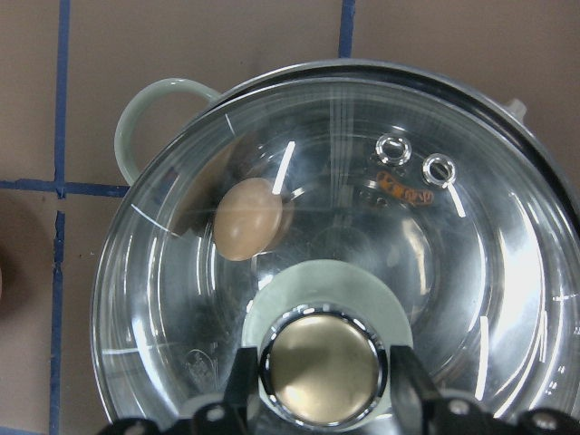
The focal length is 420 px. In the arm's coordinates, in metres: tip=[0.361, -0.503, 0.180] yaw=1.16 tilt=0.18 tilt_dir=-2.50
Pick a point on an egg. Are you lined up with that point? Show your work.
Egg: at (248, 213)
Where the gripper would land: (323, 372)
Error right in the picture ≈ -0.056 m
Error up in the picture ≈ 0.062 m
Picture right, in the arm's axes = (cos(yaw), sin(yaw)) = (cos(1.16), sin(1.16)) = (0.399, 0.917)
Picture up, in the arm's axes = (-sin(yaw), cos(yaw)) = (-0.917, 0.399)
Move = error right * picture right + error up * picture up = -0.056 * (0.399, 0.917) + 0.062 * (-0.917, 0.399) = (-0.079, -0.027) m
Target = tip + move = (0.361, -0.503) + (-0.079, -0.027) = (0.282, -0.530) m
Length of the move = sqrt((-0.079)^2 + (-0.027)^2) = 0.083 m
Lined up (within 0.02 m)? 0.083 >= 0.02, so no
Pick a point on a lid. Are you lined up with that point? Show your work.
Lid: at (383, 169)
Where the gripper would land: (323, 372)
Error right in the picture ≈ 0.029 m
Error up in the picture ≈ 0.088 m
Picture right, in the arm's axes = (cos(yaw), sin(yaw)) = (cos(1.16), sin(1.16)) = (0.399, 0.917)
Picture up, in the arm's axes = (-sin(yaw), cos(yaw)) = (-0.917, 0.399)
Move = error right * picture right + error up * picture up = 0.029 * (0.399, 0.917) + 0.088 * (-0.917, 0.399) = (-0.069, 0.062) m
Target = tip + move = (0.361, -0.503) + (-0.069, 0.062) = (0.292, -0.441) m
Length of the move = sqrt((-0.069)^2 + 0.062^2) = 0.093 m
Lined up (within 0.02 m)? 0.093 >= 0.02, so no
